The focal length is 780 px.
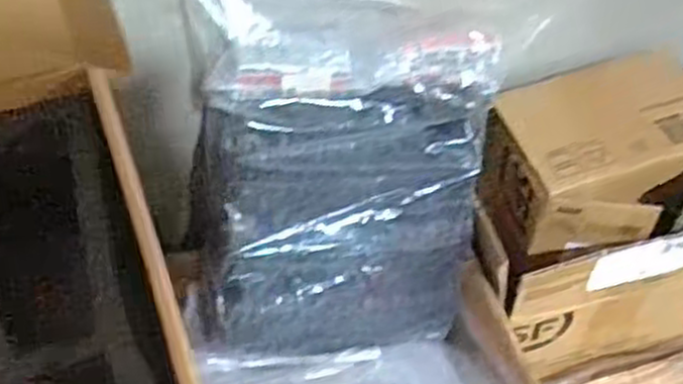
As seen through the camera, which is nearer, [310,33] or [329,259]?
[310,33]

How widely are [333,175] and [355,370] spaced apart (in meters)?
0.137

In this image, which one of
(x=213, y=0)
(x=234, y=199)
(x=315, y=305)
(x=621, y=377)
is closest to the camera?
(x=213, y=0)

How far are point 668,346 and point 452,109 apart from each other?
318 mm

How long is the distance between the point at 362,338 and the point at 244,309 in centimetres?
9.1

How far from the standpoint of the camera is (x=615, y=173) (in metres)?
0.530

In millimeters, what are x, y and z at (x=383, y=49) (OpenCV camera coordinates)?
(25, -85, 474)

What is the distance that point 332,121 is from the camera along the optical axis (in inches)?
19.00

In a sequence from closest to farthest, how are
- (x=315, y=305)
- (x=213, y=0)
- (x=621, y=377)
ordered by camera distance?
(x=213, y=0)
(x=315, y=305)
(x=621, y=377)

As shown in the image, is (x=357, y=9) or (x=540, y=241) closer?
(x=357, y=9)

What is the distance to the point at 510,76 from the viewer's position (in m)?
0.541

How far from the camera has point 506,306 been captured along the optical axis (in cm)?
54.6

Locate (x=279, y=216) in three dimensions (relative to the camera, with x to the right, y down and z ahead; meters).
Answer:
(-0.040, 0.016, 0.507)

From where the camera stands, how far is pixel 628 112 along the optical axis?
54.8 cm

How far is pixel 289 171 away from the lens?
1.616 ft

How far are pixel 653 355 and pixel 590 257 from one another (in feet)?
0.614

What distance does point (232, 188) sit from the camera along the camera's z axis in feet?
1.575

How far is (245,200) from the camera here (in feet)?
1.596

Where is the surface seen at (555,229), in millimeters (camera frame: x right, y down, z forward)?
(146, 26, 539)

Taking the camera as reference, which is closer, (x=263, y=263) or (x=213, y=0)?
(x=213, y=0)

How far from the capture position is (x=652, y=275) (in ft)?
1.809

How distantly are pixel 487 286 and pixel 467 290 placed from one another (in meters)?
0.019

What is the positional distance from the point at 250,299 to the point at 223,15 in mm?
193
